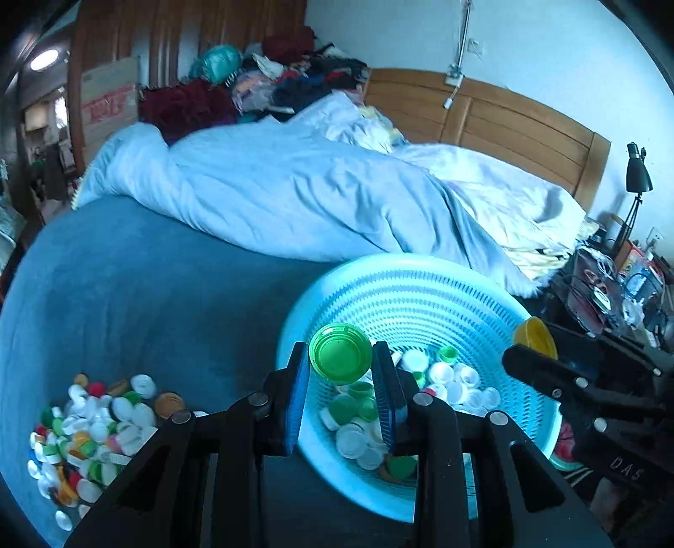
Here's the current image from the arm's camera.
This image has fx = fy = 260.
So how far away from us is the green cap at (340, 353) in this picture? Measure in mm.
approx. 117 mm

what is distance of the surface at (534, 419) to the camera
Measure in mm.
approx. 234 mm

Judge whether the surface at (331, 251) lies more than 300 mm away from the camera. (yes/no)
yes

